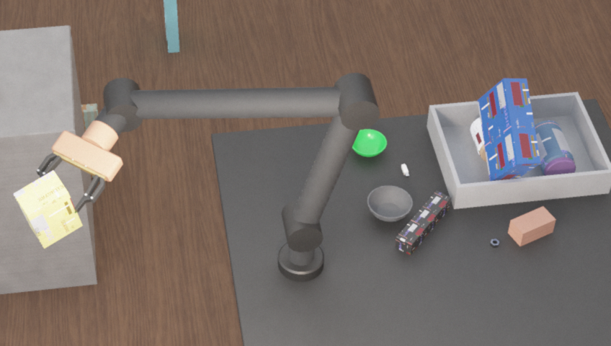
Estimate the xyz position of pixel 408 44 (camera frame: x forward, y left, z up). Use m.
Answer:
(5.038, -0.406, 0.509)

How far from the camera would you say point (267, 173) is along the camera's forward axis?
3.216 meters

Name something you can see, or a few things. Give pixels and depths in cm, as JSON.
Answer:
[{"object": "box", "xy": [48, 209], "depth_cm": 264.2}, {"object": "bowl", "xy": [389, 203], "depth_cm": 314.6}]

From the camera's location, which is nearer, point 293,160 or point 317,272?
point 317,272

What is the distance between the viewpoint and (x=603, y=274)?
3005 mm

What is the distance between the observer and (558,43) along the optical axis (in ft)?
16.611

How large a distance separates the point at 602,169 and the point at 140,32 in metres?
2.389

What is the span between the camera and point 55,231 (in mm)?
2732

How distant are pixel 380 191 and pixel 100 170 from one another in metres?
0.751

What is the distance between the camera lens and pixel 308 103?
8.721 ft

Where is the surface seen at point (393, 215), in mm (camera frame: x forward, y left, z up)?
(3117, -216, -105)

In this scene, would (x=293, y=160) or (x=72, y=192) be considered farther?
(x=72, y=192)

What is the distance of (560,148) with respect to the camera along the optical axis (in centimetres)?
317.7

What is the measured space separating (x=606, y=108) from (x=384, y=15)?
0.976 m

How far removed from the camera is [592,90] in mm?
4869

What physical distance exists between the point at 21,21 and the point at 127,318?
5.224 ft

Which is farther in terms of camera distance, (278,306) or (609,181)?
(609,181)

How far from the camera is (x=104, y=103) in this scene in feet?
9.217
